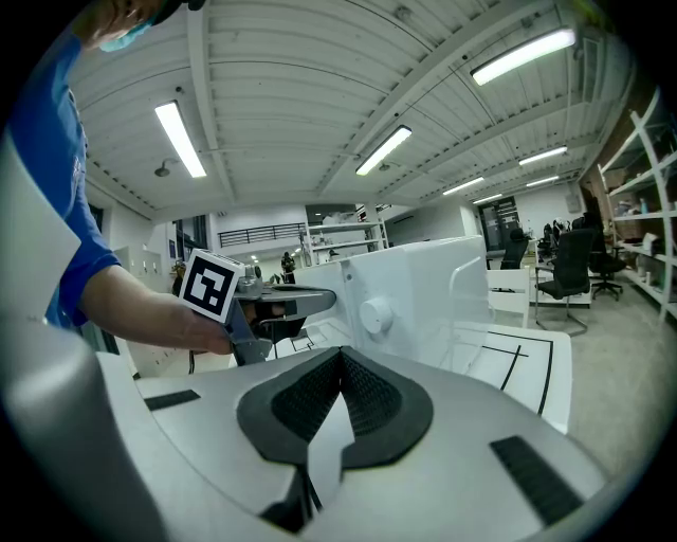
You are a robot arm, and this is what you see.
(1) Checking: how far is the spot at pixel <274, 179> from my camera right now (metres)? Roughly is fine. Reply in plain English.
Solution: The spot at pixel <274, 179> is at a depth of 2.7 m.
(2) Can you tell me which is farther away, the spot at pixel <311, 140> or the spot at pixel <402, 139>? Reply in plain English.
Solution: When the spot at pixel <311, 140> and the spot at pixel <402, 139> are compared by camera distance, the farther is the spot at pixel <311, 140>.
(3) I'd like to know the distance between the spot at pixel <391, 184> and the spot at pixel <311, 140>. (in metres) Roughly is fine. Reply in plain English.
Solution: The 3D distance between the spot at pixel <391, 184> and the spot at pixel <311, 140> comes to 2.6 m.
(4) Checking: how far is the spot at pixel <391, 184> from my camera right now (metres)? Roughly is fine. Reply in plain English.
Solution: The distance between the camera and the spot at pixel <391, 184> comes out to 3.8 m.
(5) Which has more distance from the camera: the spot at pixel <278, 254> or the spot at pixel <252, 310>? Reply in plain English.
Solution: Measured from the camera, the farther of the spot at pixel <252, 310> and the spot at pixel <278, 254> is the spot at pixel <278, 254>.
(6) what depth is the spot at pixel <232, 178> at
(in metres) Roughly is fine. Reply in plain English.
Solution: The picture puts the spot at pixel <232, 178> at a depth of 2.2 m.
